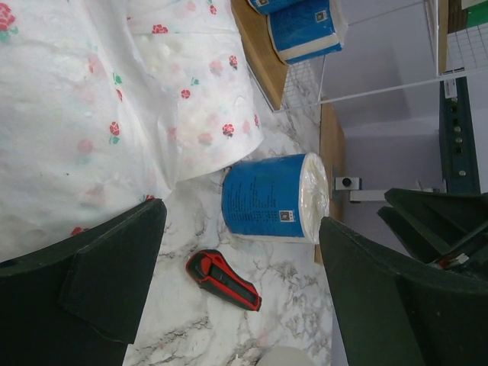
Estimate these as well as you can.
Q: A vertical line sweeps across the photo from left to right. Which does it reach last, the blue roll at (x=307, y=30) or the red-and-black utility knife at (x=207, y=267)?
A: The blue roll.
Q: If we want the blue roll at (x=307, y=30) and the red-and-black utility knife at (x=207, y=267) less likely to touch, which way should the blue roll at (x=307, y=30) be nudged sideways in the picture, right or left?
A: Right.
